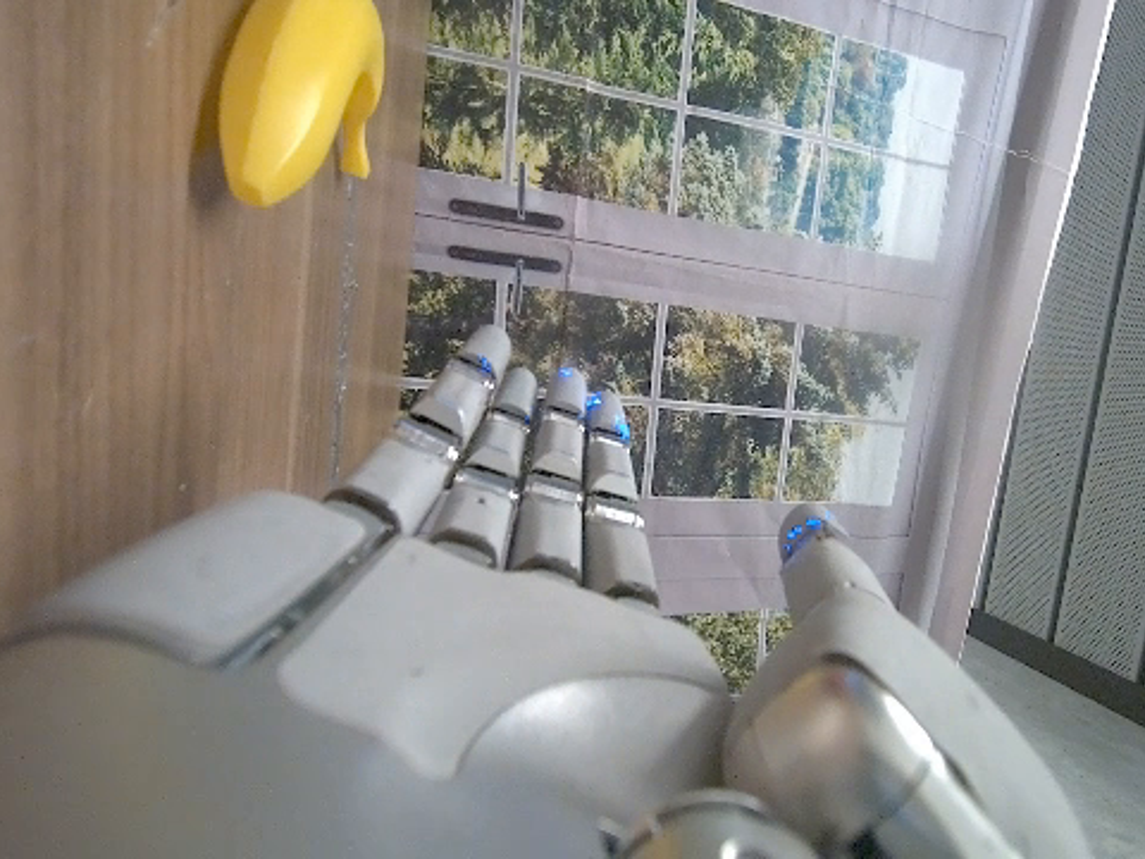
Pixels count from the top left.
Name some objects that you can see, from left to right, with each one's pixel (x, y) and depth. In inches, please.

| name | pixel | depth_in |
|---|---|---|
| yellow toy banana | [296, 70] | 6.9 |
| window print curtain | [757, 225] | 27.2 |

